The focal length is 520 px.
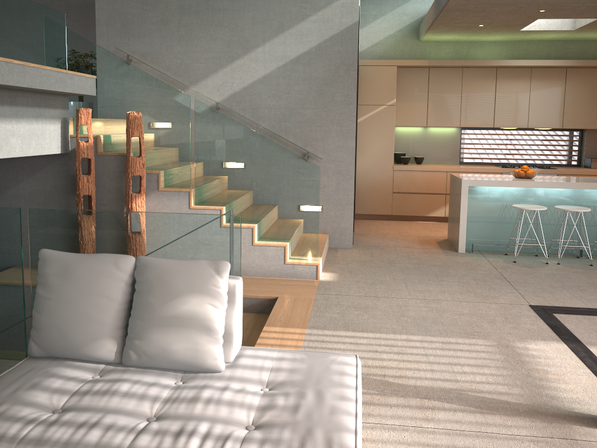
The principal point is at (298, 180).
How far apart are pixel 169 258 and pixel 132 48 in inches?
168

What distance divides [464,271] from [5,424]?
15.0 ft

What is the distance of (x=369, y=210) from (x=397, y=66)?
2358 mm

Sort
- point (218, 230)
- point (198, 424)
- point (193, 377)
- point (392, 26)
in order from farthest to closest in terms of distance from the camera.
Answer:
point (392, 26) > point (218, 230) > point (193, 377) > point (198, 424)

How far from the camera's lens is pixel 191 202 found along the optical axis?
5.14 m

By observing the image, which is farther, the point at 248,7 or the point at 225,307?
the point at 248,7

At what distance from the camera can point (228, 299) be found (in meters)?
2.48

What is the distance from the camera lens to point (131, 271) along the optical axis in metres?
2.46

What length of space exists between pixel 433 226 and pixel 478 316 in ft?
12.7

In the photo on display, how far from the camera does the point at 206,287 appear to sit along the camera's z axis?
235 cm

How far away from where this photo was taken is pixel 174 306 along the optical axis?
7.62ft

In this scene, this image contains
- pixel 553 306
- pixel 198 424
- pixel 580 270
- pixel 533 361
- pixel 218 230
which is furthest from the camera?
pixel 580 270

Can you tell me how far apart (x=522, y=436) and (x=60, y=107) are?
4.70 meters

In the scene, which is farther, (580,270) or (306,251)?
(580,270)

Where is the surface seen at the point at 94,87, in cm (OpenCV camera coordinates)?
(-202, -92, 512)

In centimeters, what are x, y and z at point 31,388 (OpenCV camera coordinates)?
(-110, 85, 212)

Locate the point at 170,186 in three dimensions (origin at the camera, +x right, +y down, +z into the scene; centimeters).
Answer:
(-130, 6, 524)

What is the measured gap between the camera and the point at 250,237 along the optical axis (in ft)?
16.8

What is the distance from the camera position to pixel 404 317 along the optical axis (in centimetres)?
410

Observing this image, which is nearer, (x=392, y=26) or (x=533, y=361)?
(x=533, y=361)

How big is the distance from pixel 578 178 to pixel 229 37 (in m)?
4.74

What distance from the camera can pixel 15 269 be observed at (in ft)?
10.5

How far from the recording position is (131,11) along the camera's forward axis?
21.2 ft
